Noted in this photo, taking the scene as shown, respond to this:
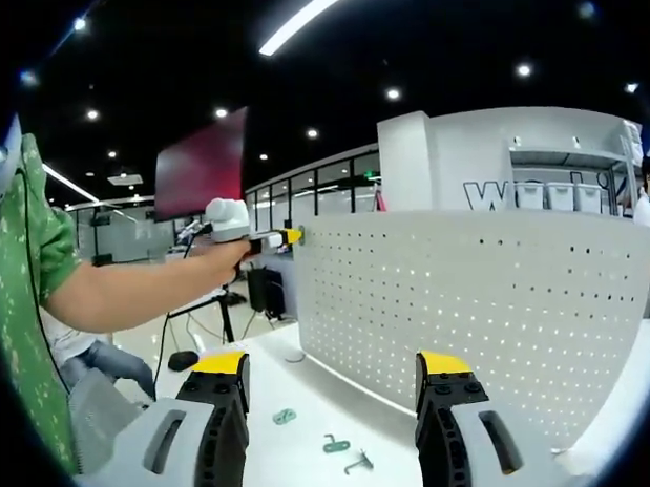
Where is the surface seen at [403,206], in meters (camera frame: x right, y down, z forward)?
(0.958, -0.462, 2.569)

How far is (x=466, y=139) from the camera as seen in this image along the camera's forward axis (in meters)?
2.08

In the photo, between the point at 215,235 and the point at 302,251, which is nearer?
the point at 215,235

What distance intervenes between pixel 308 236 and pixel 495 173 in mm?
2532

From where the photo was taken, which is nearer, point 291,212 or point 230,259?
point 230,259

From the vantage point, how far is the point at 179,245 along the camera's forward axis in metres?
4.13

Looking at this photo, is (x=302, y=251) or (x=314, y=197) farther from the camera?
(x=314, y=197)

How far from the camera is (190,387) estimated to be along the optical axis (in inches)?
2.45

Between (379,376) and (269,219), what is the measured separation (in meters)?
5.47

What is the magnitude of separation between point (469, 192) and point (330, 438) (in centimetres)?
270.4

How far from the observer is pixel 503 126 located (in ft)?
5.53

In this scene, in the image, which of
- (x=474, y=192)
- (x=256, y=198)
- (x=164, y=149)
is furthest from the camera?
(x=256, y=198)

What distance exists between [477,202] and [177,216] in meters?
2.74

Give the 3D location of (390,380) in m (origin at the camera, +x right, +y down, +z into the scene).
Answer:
(0.121, 0.257, 0.346)

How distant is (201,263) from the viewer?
305mm

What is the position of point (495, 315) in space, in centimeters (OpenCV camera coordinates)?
(21.8, 9.0, 21.2)

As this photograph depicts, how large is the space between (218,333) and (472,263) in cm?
255.1

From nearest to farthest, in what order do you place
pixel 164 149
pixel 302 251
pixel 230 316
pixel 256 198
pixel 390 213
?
pixel 390 213
pixel 302 251
pixel 164 149
pixel 230 316
pixel 256 198

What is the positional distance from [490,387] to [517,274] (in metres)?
0.17

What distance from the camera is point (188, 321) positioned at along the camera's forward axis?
2.36 metres

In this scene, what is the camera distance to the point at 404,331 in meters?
0.32

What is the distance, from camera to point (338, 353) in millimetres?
452

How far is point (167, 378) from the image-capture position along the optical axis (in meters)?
0.38
